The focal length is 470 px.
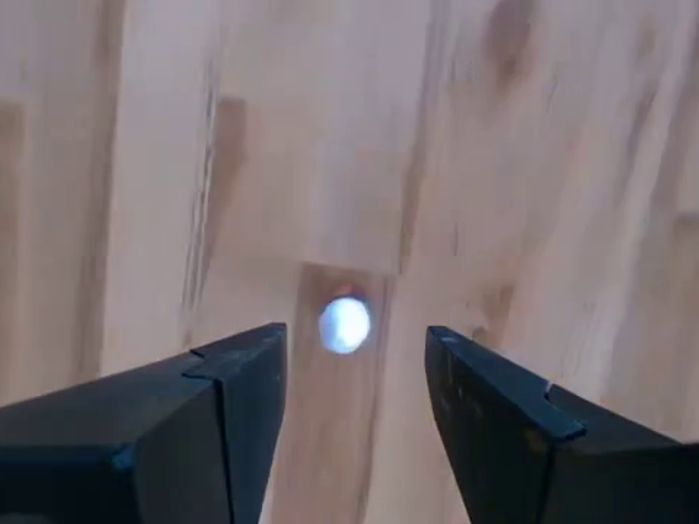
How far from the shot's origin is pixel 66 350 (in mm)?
213

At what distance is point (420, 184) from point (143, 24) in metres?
0.133

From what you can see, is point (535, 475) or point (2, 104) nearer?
point (535, 475)

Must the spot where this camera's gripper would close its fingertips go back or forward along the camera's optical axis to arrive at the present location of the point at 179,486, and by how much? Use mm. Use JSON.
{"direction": "back", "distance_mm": 64}

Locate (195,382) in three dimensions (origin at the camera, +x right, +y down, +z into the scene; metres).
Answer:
(-0.023, 0.018, 0.068)

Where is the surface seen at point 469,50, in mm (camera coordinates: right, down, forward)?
(46, -82, 186)

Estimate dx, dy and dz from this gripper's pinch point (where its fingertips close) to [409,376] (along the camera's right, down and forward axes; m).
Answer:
(0.023, 0.031, 0.098)

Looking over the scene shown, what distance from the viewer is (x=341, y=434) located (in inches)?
8.38

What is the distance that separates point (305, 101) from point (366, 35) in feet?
0.114

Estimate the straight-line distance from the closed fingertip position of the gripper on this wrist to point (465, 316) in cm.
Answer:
10.3

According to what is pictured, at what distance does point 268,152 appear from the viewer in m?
0.195

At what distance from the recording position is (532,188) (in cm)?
19.3

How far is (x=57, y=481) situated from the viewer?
1.34 inches

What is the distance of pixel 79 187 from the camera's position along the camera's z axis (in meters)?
0.201

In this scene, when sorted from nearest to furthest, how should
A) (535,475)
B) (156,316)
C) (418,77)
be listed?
(535,475)
(418,77)
(156,316)

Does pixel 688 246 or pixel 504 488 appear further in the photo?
pixel 688 246

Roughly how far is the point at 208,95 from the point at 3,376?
0.553ft

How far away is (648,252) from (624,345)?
3.9cm

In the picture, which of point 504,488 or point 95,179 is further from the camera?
point 95,179

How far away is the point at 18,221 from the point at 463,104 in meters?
0.202

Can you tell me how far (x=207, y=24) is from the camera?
0.189 m

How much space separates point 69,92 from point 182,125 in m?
0.053

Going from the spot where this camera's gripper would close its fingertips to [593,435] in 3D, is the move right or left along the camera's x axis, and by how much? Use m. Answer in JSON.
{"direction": "right", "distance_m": 0.027}

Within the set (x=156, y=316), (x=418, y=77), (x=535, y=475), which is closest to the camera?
(x=535, y=475)

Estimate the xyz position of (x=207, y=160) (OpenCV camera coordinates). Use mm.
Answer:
(-61, -43, 197)

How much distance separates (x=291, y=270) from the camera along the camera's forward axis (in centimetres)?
20.2

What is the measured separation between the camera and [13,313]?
8.34 inches
